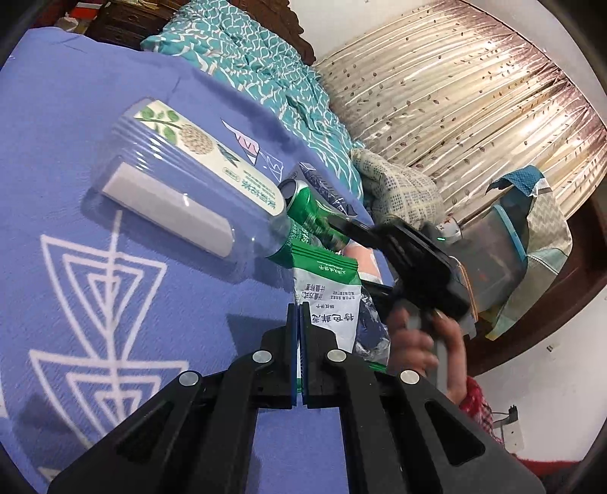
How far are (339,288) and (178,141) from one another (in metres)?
0.125

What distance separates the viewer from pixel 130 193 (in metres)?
0.117

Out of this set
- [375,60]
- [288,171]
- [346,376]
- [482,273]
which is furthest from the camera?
[375,60]

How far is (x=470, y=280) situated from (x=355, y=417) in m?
0.918

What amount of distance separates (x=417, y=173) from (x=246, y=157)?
3.455 ft

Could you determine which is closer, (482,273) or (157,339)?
(157,339)

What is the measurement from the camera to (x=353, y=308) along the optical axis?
0.135 m

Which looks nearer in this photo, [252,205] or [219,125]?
[252,205]

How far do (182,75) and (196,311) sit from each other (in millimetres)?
392

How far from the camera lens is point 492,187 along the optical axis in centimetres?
85.8

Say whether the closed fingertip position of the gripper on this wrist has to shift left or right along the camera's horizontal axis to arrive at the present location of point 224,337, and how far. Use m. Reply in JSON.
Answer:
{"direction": "left", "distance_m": 0.050}

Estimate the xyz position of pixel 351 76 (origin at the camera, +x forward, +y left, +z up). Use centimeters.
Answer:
(163.4, -49.3, 163.9)

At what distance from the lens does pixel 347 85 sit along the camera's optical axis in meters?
1.655

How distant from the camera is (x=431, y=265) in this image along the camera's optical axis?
203mm

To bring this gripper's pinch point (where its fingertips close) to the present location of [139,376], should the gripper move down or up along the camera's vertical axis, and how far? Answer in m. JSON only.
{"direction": "down", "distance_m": 0.030}

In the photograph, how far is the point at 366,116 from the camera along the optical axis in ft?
5.093

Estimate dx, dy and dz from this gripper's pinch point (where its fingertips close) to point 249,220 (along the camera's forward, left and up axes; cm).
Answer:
(2.0, 3.2, 5.7)

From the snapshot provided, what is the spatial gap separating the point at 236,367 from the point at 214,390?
11 mm

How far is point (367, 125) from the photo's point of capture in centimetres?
156.0

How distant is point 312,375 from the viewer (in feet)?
0.230

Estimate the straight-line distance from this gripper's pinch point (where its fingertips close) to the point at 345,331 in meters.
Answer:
0.030

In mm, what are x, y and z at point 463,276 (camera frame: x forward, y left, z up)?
(646, -563, -74)

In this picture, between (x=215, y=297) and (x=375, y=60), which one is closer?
(x=215, y=297)

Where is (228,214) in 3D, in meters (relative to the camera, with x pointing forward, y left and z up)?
(0.143, 0.044, 0.026)

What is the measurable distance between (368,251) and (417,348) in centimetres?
21.2

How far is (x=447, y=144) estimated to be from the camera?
3.959 feet

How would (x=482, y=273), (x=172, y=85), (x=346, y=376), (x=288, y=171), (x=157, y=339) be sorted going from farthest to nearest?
(x=482, y=273) → (x=288, y=171) → (x=172, y=85) → (x=157, y=339) → (x=346, y=376)
